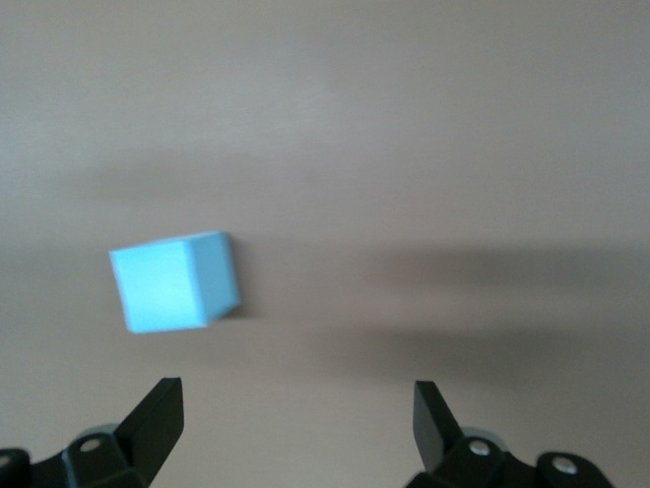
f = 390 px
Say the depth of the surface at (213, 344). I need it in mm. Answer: 333 millimetres.
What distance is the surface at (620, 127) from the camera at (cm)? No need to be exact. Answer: 26 centimetres.
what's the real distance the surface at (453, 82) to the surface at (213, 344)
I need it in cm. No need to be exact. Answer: 28 centimetres.
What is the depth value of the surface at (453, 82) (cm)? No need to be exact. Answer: 27 centimetres.
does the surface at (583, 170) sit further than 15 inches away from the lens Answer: No.
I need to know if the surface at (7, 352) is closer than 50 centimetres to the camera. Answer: Yes.
